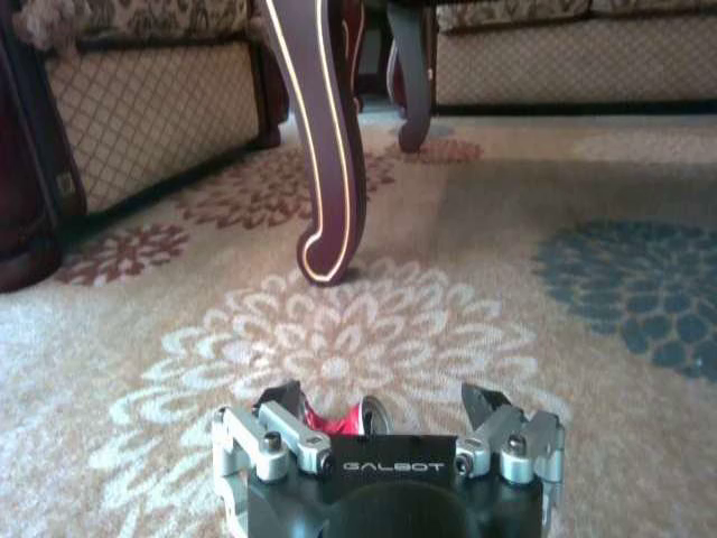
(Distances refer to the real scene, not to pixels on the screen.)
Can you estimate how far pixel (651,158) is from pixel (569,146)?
approx 0.202 metres
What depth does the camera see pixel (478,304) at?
Approximately 0.466 metres.
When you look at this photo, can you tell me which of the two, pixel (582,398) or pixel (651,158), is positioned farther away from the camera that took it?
I'd go with pixel (651,158).
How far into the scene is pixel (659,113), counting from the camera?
1.363 metres, roughly.
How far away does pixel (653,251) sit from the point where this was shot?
Approximately 0.546 metres.
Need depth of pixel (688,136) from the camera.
Close to 1.086 metres.
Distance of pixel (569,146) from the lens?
Maybe 1.071 metres.
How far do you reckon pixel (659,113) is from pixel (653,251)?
It comes to 1.141 metres.
